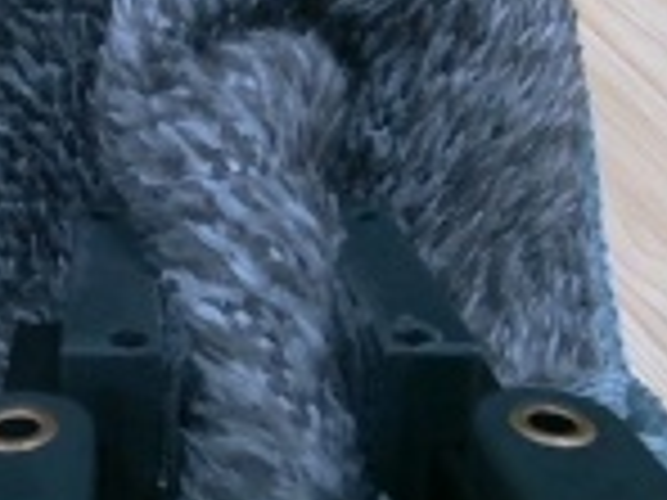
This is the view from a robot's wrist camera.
Prompt: Let me know the depth of the grey fluffy cloth @ 209,38.
Response: Approximately 0.088 meters

Prompt: Quick one: the surface at 520,213 or the surface at 416,434, which is farther out from the camera?
Response: The surface at 520,213

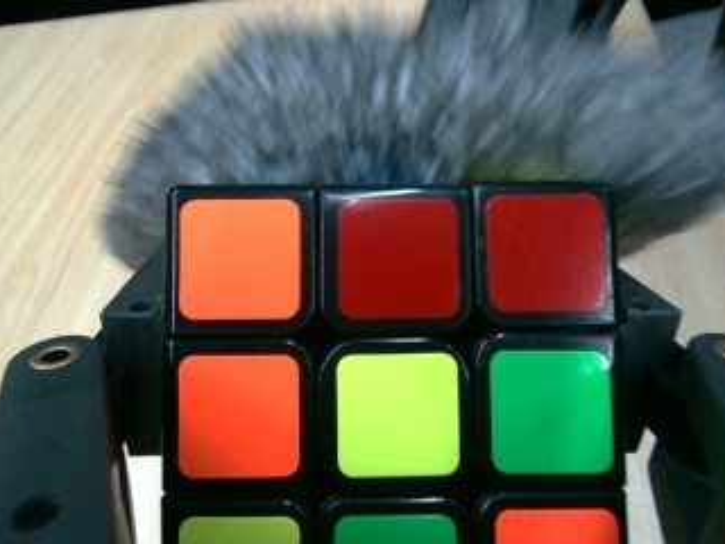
Prompt: Let me know the depth of the surface at 515,71.
Response: Approximately 0.086 meters

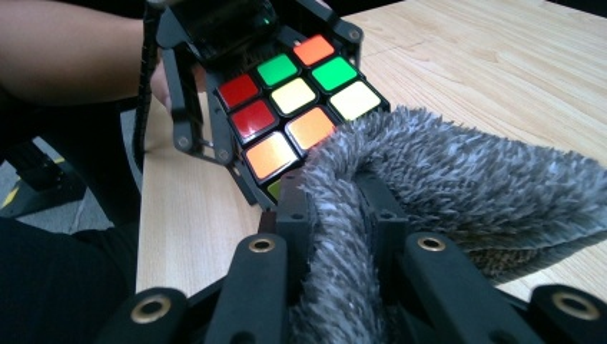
Prompt: Let me know the depth of the surface at 557,209.
Response: Approximately 0.087 meters

